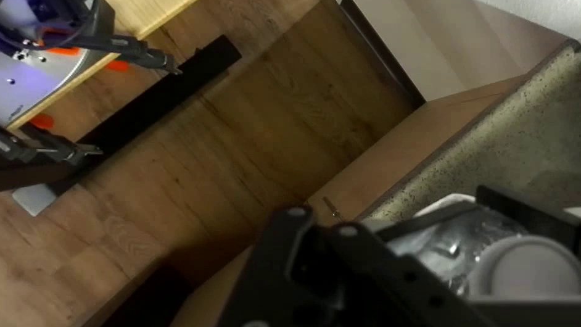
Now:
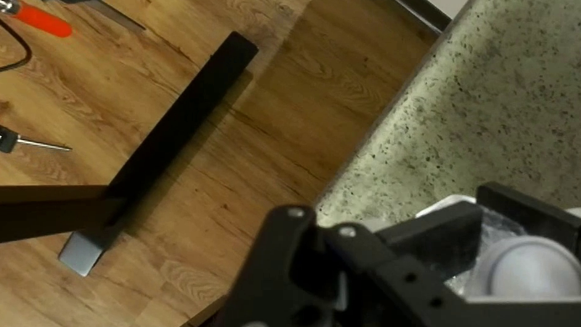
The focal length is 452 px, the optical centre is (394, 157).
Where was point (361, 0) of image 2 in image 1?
[339, 35]
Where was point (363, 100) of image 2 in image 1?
[320, 119]
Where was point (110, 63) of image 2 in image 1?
hidden
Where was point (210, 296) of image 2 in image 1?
[144, 254]
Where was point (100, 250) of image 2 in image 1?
[54, 197]
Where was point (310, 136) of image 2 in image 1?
[267, 138]
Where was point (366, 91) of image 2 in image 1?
[324, 112]
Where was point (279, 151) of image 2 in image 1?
[236, 144]
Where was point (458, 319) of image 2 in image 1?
on the gripper
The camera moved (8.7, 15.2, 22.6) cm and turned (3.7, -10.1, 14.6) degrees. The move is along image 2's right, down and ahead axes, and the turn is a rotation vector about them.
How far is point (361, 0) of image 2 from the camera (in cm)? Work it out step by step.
In image 1: (339, 35)
Lens distortion: small
Without the rotation = (339, 35) rotated by (-3.7, 10.1, -14.6) degrees = (394, 74)
Parallax in y = 74 - 0 = 74 px
Pixels from centre = 74 - 157 = -83 px
Depth = (focal length * move down - pixels from centre * move ahead) / parallax = (452 * 15.2 - (-83) * 22.6) / 74 = (6870.4 - (-1875.8)) / 74 = 8746.2 / 74 = 118.2 cm
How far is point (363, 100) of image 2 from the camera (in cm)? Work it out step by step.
In image 1: (320, 119)
Lens distortion: small
Without the rotation = (320, 119) rotated by (-3.7, 10.1, -14.6) degrees = (396, 158)
Parallax in y = 158 - 100 = 58 px
Pixels from centre = 158 - 157 = 1 px
Depth = (focal length * move down - pixels from centre * move ahead) / parallax = (452 * 15.2 - 1 * 22.6) / 58 = (6870.4 - 22.6) / 58 = 6847.8 / 58 = 118.1 cm
